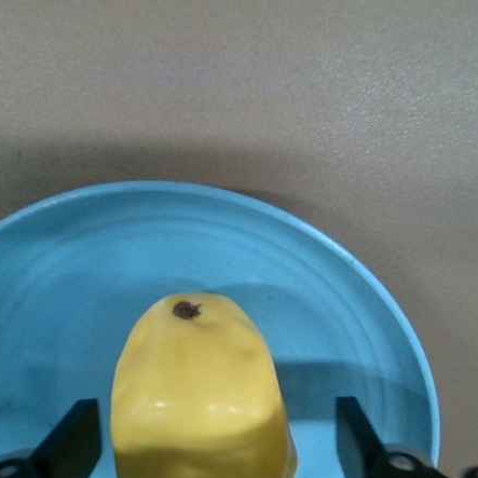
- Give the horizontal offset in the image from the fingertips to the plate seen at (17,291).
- 0.074 m left
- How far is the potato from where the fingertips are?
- 0.066 m
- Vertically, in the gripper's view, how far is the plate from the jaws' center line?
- 0.049 m up
